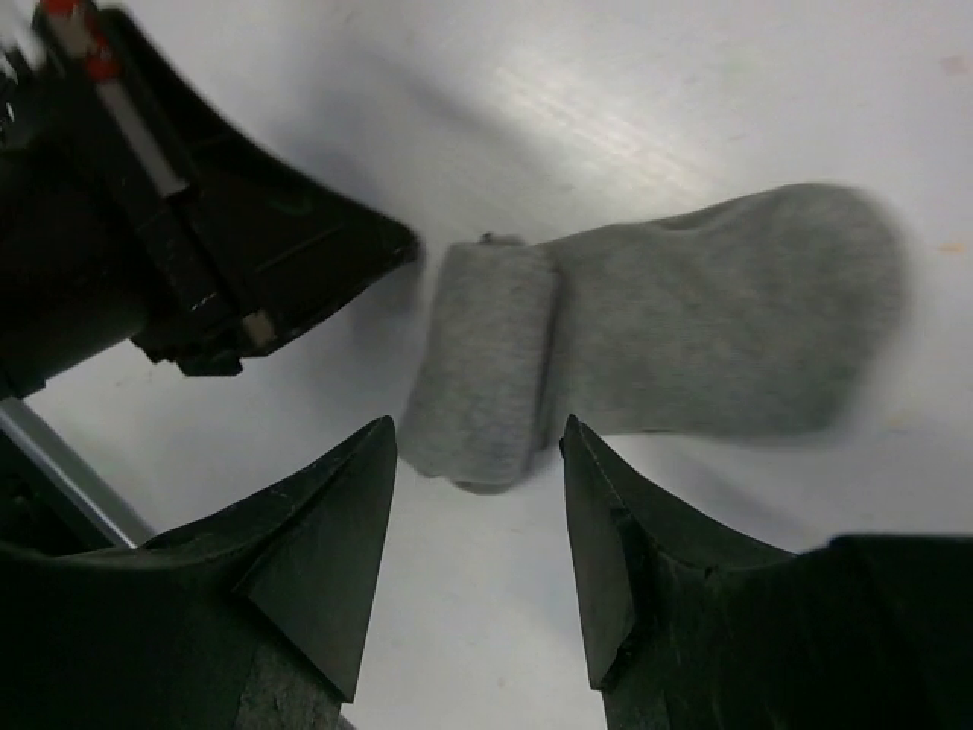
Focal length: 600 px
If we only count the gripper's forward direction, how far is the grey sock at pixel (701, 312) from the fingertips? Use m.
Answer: 0.065 meters
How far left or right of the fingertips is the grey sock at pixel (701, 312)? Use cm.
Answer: 7.5 centimeters right
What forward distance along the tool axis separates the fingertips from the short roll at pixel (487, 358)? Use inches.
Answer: 1.9 inches
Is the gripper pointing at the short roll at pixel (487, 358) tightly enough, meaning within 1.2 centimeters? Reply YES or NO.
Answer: NO
